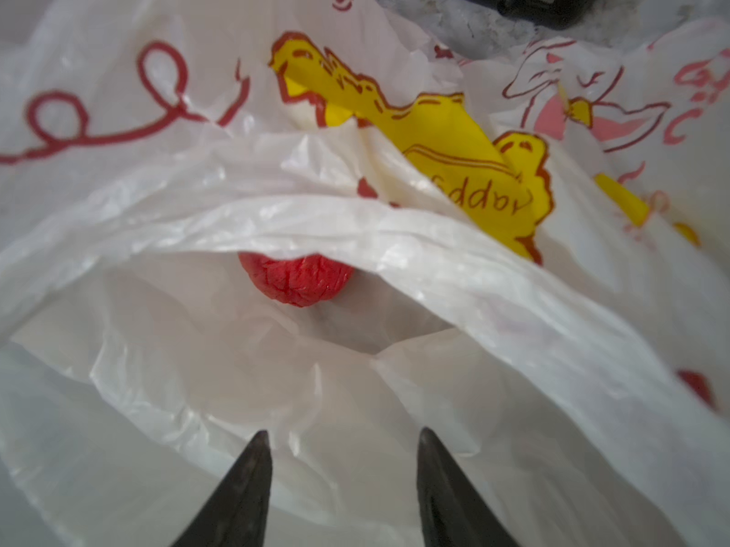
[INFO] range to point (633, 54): 174 mm
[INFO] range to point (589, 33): 184 mm
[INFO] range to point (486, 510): 66 mm
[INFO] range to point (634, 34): 176 mm
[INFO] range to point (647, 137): 163 mm
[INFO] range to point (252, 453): 76 mm
